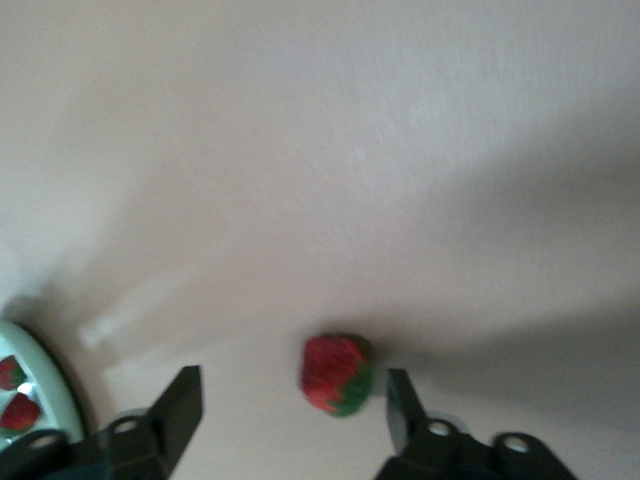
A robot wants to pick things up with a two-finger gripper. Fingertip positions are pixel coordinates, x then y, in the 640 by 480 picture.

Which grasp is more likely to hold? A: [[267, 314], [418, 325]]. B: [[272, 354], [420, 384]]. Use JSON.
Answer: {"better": "B", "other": "misses"}

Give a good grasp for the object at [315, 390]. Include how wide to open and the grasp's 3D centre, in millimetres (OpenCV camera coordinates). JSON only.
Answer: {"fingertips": [[336, 311], [344, 420]], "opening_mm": 55, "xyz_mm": [8, 58, 176]}

